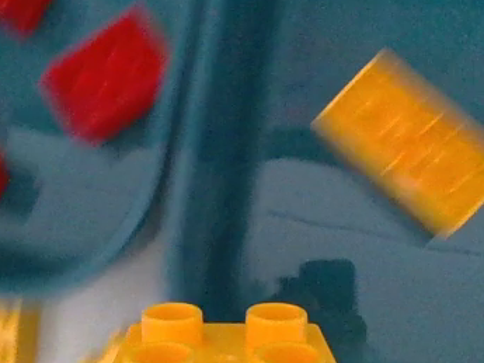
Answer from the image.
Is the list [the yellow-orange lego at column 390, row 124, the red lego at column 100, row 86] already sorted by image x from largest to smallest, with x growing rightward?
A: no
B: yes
B
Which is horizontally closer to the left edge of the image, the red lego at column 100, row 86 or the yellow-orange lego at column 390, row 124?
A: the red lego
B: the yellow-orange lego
A
